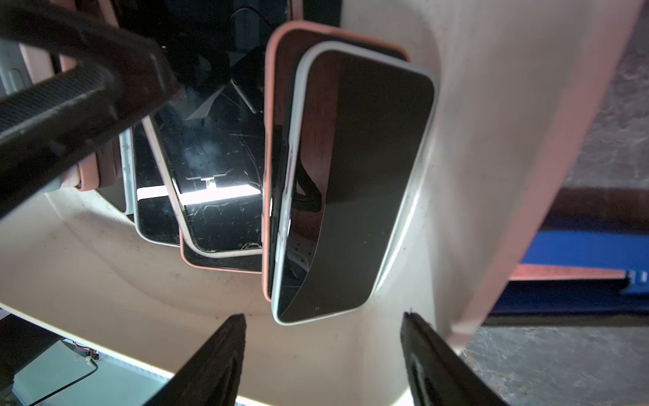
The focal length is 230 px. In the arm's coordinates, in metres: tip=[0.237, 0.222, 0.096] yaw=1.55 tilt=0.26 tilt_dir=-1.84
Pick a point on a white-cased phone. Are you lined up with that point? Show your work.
White-cased phone: at (368, 175)
Spot straight below the gripper: (344, 246)
Gap right in the image ≈ 0.011 m
Gap up in the image ≈ 0.044 m
Image right, in the arm's axes = (cos(yaw), sin(yaw)) = (cos(1.55), sin(1.55)) = (0.021, 1.000)
Image up, in the arm's axes = (-sin(yaw), cos(yaw)) = (-1.000, 0.021)
Move = gap right × image right + gap up × image up = 0.011 × (0.021, 1.000) + 0.044 × (-1.000, 0.021) = (-0.044, 0.012) m
Goal = tip + move = (0.237, 0.222) + (-0.044, 0.012) = (0.193, 0.234) m
Length of the move = √((-0.044)² + 0.012²) = 0.046 m
Lined up (within 0.02 m)? 0.046 ≥ 0.02, so no
